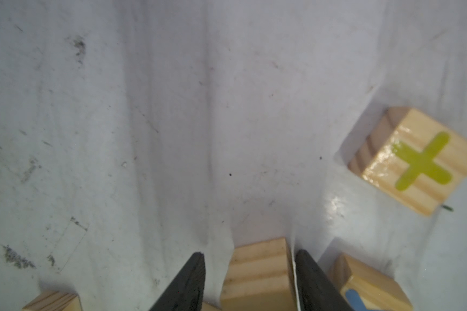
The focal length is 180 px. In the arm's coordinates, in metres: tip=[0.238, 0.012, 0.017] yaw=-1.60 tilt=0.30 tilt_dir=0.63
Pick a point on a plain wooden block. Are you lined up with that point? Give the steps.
Plain wooden block: at (56, 306)
Going straight down, the gripper lands at: (249, 262)
Error right in the image ≈ -0.135 m
Error up in the image ≈ -0.052 m
Image right, in the arm's axes = (cos(yaw), sin(yaw)) = (cos(-1.60), sin(-1.60)) = (-0.029, -1.000)
Image up, in the arm's axes = (-sin(yaw), cos(yaw)) = (1.000, -0.029)
Move = error right × image right + error up × image up = -0.135 × (-0.029, -1.000) + (-0.052) × (1.000, -0.029) = (-0.048, 0.137) m
Goal = tip + move = (0.238, 0.012) + (-0.048, 0.137) = (0.190, 0.149) m
Length of the move = √((-0.048)² + 0.137²) = 0.145 m
Lined up (within 0.02 m)? 0.145 ≥ 0.02, so no
